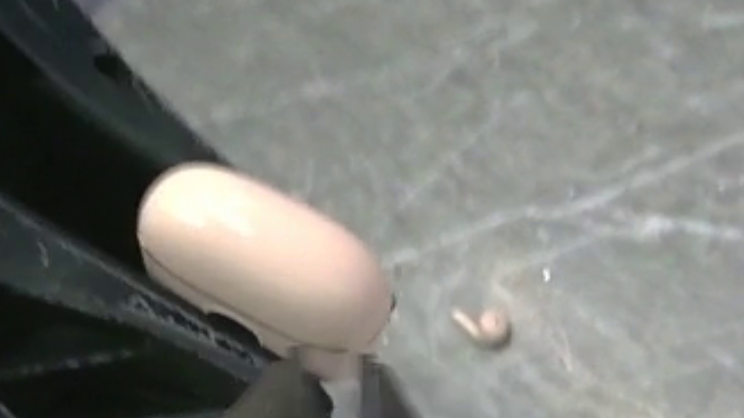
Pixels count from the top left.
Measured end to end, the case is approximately 5.4 centimeters.
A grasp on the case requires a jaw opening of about 2.7 centimeters.
